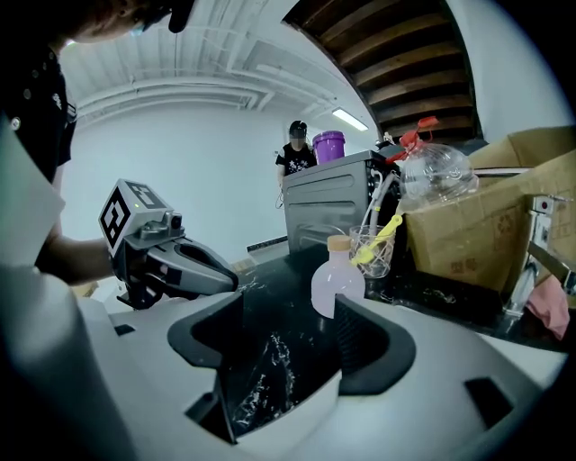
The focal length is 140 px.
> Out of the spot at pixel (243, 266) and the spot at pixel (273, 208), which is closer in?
the spot at pixel (243, 266)
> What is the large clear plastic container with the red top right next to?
A cardboard box
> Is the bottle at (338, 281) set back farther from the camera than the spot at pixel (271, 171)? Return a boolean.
false
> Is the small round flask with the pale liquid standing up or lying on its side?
It is standing upright.
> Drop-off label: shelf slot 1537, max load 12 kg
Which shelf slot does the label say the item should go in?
Slot 1537
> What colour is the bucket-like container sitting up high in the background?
Purple
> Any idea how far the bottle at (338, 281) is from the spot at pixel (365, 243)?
0.12 m
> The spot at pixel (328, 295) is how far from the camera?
0.16 m
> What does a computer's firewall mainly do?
Blocks unwanted network traffic
